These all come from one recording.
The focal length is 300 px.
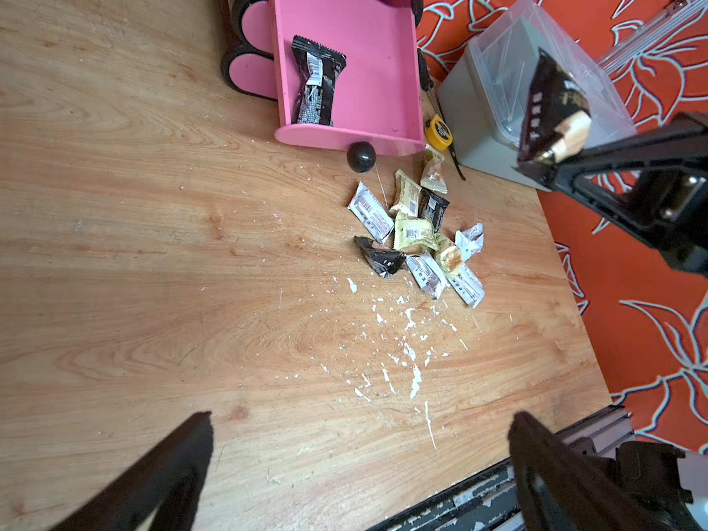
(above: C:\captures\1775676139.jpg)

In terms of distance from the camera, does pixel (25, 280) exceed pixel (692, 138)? Yes
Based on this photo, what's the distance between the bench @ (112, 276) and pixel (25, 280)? 48 mm
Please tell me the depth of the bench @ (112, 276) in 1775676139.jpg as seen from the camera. 242 mm
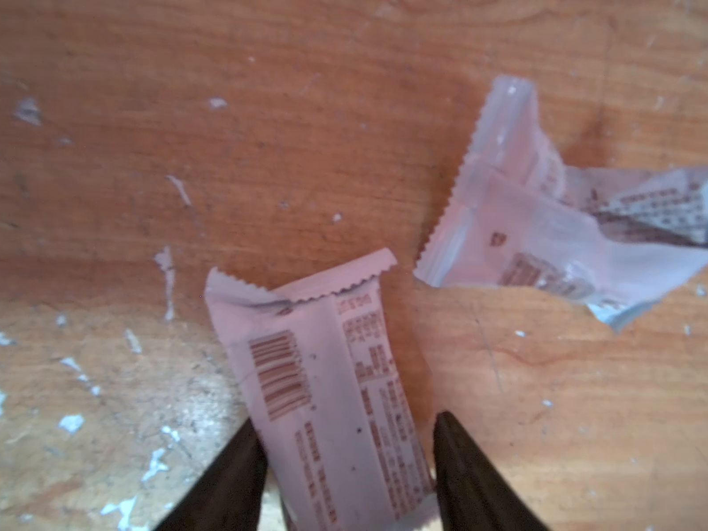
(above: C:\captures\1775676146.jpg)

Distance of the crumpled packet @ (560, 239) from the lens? 69 mm
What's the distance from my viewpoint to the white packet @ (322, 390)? 80 mm
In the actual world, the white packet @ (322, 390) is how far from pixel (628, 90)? 135 mm
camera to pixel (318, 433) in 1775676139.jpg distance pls 290 mm
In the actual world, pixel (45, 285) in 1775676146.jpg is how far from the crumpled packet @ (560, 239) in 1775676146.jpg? 134 mm
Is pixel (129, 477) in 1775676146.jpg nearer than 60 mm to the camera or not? No
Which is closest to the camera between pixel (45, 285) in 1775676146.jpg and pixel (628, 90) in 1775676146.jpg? Pixel (45, 285) in 1775676146.jpg
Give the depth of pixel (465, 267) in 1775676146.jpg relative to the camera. 84 mm
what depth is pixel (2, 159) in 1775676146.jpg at 75 mm
